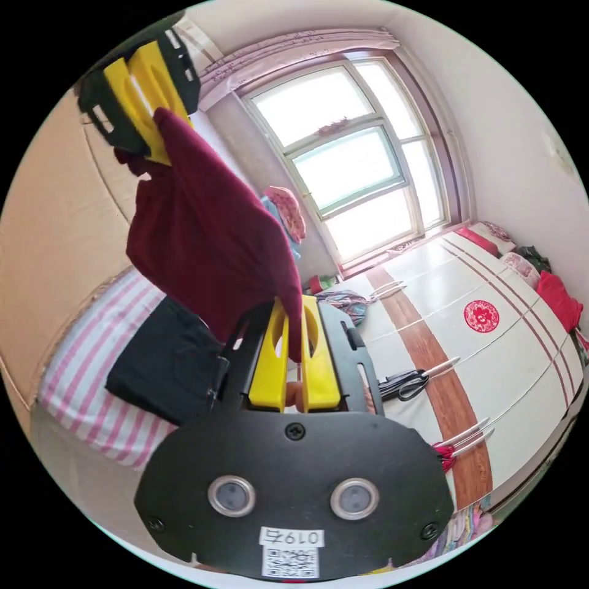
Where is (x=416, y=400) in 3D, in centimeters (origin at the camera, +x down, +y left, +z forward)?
(53.3, -64.2, 68.4)

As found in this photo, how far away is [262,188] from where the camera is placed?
1509 mm

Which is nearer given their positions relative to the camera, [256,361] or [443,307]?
[256,361]

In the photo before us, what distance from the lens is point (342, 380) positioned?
0.214ft

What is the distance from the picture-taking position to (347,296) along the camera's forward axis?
57.21 inches

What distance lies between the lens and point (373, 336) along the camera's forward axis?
1.154 m

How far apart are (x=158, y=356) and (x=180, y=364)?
0.161 ft

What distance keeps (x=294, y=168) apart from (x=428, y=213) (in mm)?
1960

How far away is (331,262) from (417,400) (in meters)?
1.689

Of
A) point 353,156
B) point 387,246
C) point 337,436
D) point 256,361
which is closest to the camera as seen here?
point 337,436

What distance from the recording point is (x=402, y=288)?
134.8cm

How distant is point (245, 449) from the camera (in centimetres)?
3.8

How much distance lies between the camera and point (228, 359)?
2.87 inches

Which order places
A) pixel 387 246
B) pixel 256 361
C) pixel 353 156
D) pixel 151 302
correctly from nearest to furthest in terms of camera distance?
pixel 256 361 → pixel 151 302 → pixel 353 156 → pixel 387 246

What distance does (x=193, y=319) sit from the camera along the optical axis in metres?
0.368

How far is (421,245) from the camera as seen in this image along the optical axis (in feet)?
5.557

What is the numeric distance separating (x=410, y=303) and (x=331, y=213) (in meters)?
1.336

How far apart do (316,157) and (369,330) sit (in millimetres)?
1838

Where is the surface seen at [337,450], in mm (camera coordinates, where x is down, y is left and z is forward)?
(45, -13, 39)

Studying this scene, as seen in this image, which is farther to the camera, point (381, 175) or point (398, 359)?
point (381, 175)

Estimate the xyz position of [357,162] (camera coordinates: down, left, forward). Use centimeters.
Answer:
(-156.4, -72.0, 154.3)

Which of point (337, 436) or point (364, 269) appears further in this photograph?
point (364, 269)

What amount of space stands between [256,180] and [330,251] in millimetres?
1137
